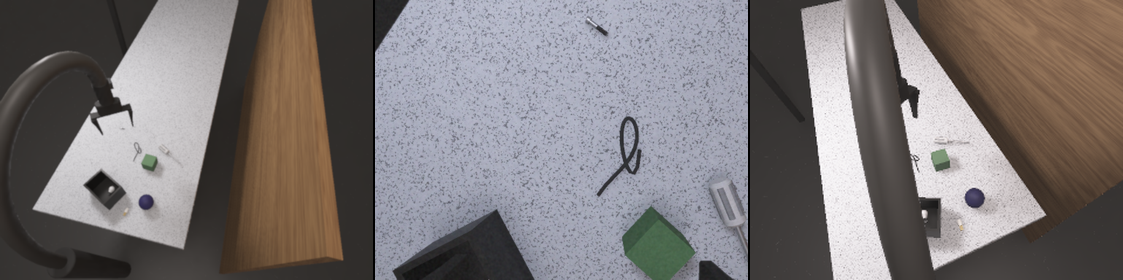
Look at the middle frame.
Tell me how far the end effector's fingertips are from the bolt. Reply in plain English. Measured at the fingertips, my distance to the bolt is 26.6 cm.
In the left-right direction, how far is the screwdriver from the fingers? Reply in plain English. The lateral shift required before the jaws line up with the screwdriver is 15.0 cm to the right.
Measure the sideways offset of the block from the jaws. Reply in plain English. Lining my fingers up with the block takes a sideways move of 6.9 cm to the right.
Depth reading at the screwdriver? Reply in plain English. Along the camera's viewing axis, the screwdriver is 31.5 cm out.
